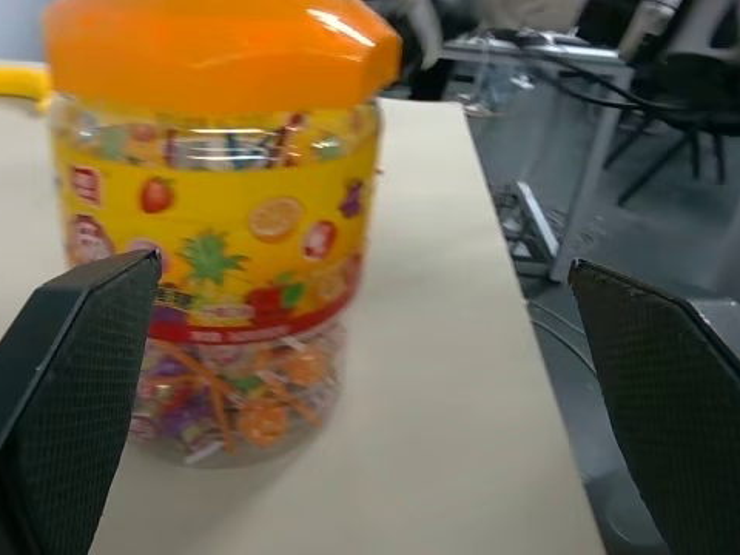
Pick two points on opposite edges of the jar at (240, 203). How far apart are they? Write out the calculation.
Physical size ≈ 11.8 cm
Edge pixels: (61, 216), (373, 195)
Size in the image = √((373 − 61)² + (216 − 195)²) = 313 px
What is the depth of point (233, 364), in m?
0.240
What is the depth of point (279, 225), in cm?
20.9
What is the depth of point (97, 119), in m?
0.206
